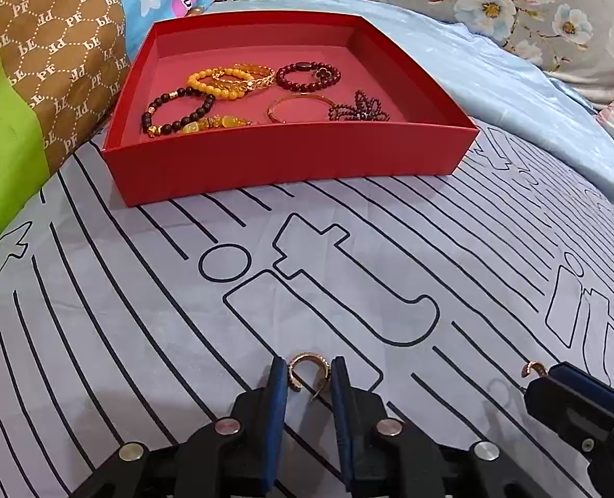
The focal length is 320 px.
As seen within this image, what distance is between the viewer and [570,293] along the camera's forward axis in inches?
6.98

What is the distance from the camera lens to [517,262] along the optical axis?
0.186m

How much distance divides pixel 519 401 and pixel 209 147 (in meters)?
0.209

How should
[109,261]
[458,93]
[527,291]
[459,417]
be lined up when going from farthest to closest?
[458,93] → [527,291] → [109,261] → [459,417]

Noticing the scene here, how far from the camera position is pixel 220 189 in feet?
0.625

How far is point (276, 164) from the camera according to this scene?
185mm

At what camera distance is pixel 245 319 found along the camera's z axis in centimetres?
13.7

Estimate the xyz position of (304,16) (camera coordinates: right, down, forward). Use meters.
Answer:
(-0.003, -0.271, 0.300)

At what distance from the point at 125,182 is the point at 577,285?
0.322 m

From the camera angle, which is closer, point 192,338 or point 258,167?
point 192,338

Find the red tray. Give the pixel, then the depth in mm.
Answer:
[286, 166], 190 mm

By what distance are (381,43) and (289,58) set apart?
0.329ft

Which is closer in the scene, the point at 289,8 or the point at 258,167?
the point at 258,167

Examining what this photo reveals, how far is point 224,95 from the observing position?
9.63 inches

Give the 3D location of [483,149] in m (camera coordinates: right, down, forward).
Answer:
(0.187, -0.111, 0.295)

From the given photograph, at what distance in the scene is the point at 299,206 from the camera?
189 millimetres

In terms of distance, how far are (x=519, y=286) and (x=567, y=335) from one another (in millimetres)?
50

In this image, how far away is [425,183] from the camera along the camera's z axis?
0.225 metres
